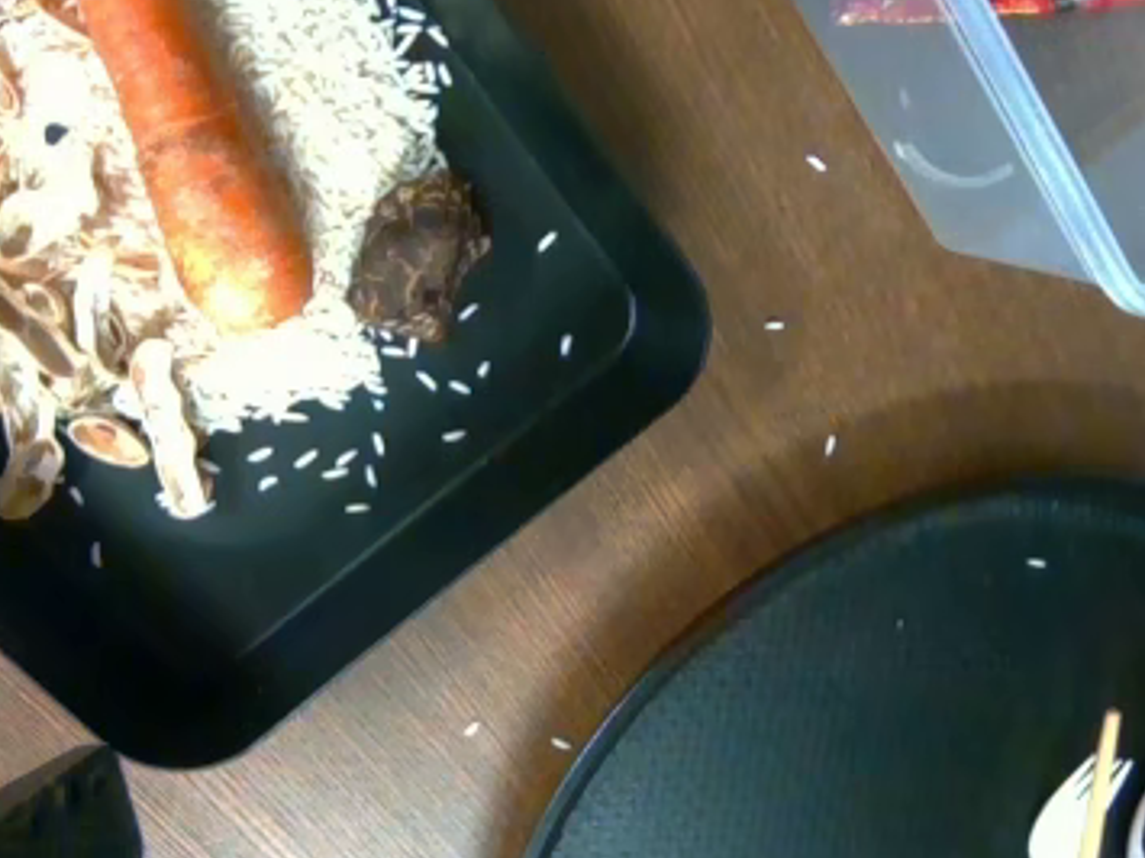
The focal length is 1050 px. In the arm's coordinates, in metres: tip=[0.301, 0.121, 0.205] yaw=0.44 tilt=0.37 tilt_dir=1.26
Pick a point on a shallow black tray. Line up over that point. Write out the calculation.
Shallow black tray: at (553, 298)
Going straight down, the gripper lands at: (455, 411)
Gap right in the picture: about 0.028 m
Gap up in the picture: about 0.032 m
Picture right, in the arm's axes = (cos(yaw), sin(yaw)) = (cos(0.44), sin(0.44)) = (0.905, 0.426)
Picture up, in the arm's axes = (-sin(yaw), cos(yaw)) = (-0.426, 0.905)
Move = gap right * picture right + gap up * picture up = 0.028 * (0.905, 0.426) + 0.032 * (-0.426, 0.905) = (0.012, 0.041) m
New position = tip + move = (0.301, 0.121) + (0.012, 0.041) = (0.313, 0.162) m
Distance to move = sqrt(0.012^2 + 0.041^2) = 0.043 m
Lined up already (within 0.02 m)? 0.043 >= 0.02, so no
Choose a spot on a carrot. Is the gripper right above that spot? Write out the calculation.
Carrot: at (185, 120)
Going straight down, the gripper lands at: (455, 411)
Gap right in the picture: about -0.061 m
Gap up in the picture: about 0.074 m
Picture right, in the arm's axes = (cos(yaw), sin(yaw)) = (cos(0.44), sin(0.44)) = (0.905, 0.426)
Picture up, in the arm's axes = (-sin(yaw), cos(yaw)) = (-0.426, 0.905)
Move = gap right * picture right + gap up * picture up = -0.061 * (0.905, 0.426) + 0.074 * (-0.426, 0.905) = (-0.087, 0.041) m
New position = tip + move = (0.301, 0.121) + (-0.087, 0.041) = (0.214, 0.162) m
Distance to move = sqrt((-0.087)^2 + 0.041^2) = 0.096 m
Lined up (within 0.02 m)? 0.096 >= 0.02, so no
